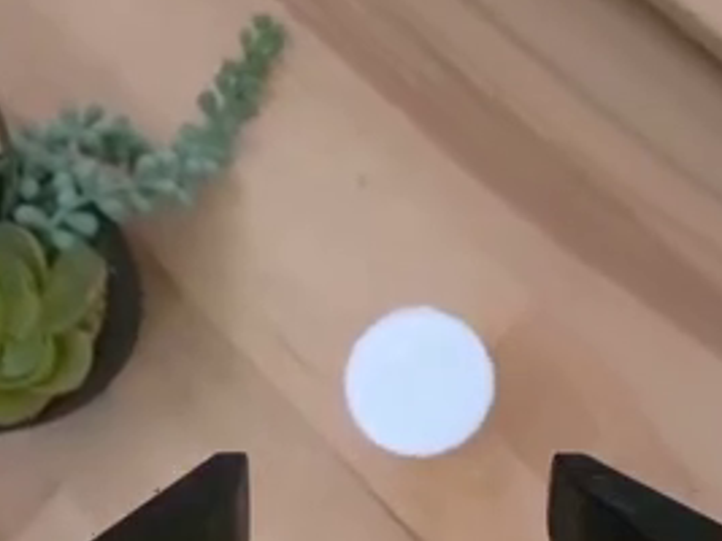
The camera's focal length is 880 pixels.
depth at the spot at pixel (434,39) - 35 cm
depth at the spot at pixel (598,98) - 34 cm
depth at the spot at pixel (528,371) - 32 cm
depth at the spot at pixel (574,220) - 33 cm
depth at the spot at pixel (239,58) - 37 cm
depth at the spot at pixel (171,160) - 33 cm
